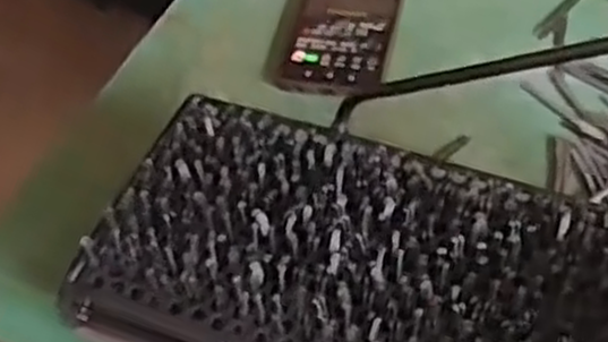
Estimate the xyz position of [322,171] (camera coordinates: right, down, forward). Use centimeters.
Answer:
(1.0, 0.0, 47.7)

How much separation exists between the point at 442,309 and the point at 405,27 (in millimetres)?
281

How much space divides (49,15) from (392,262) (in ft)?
4.171

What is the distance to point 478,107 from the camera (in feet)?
1.984

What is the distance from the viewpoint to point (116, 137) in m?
0.609

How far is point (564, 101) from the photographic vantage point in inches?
23.60

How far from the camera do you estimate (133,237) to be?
466mm

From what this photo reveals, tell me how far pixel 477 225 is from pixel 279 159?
11.2 centimetres

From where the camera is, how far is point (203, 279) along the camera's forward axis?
0.452m

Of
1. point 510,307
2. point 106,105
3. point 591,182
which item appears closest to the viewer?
point 510,307

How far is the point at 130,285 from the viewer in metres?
0.463

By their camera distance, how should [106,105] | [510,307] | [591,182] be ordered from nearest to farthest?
[510,307] < [591,182] < [106,105]

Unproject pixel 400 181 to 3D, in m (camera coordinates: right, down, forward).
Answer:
(0.050, 0.006, 0.466)

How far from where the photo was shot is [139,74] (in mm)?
637

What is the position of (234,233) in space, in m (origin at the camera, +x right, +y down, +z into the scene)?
(-0.034, 0.031, 0.458)

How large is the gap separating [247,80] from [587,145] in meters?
0.236

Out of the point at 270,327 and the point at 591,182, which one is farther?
the point at 591,182

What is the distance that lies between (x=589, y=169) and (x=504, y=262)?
6.29 inches

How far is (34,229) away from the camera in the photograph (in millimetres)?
575

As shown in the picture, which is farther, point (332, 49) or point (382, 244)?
point (332, 49)

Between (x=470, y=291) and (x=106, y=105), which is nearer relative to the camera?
(x=470, y=291)

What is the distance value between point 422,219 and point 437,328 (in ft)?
0.190

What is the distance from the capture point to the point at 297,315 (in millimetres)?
436
